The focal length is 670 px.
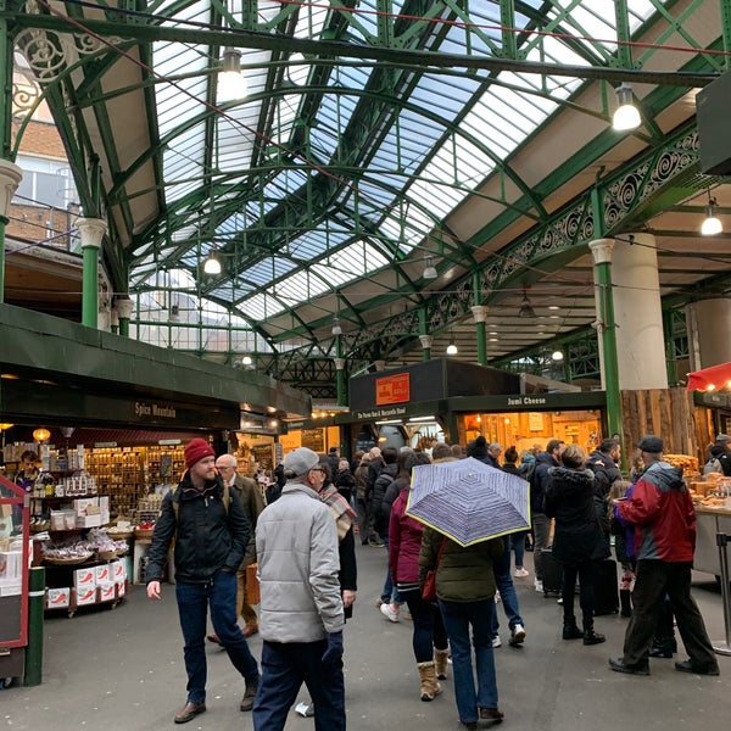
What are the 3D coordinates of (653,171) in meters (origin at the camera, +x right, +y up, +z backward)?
(5.46, 3.69, -12.80)

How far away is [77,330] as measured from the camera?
7.01 metres

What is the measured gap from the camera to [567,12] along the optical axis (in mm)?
8703

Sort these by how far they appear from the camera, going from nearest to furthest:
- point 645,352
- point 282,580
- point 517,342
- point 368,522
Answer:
point 282,580, point 368,522, point 645,352, point 517,342

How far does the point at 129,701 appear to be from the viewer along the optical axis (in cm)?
479

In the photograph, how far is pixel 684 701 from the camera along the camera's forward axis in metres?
4.44

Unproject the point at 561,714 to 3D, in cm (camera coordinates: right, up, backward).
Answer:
(125, -223, -430)

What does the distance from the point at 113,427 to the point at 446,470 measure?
22.1ft

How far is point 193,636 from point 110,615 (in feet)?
11.7

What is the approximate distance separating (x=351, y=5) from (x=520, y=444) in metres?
9.76

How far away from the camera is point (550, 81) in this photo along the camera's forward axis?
43.4ft

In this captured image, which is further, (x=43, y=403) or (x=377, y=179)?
(x=377, y=179)

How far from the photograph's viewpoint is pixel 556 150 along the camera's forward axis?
47.5 ft

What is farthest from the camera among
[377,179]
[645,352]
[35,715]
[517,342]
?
[517,342]

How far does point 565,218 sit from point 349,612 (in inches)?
539

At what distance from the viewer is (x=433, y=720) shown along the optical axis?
167 inches

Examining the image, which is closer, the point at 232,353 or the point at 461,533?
the point at 461,533

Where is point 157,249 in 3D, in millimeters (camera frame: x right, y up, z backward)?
(-5926, 3319, -19250)

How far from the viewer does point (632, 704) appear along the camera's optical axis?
14.5 ft

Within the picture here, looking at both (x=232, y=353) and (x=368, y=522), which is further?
(x=232, y=353)

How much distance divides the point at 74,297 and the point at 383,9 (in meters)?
14.4

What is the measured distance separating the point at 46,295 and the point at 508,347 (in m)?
19.3

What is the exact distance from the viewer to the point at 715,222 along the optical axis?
11.2 m
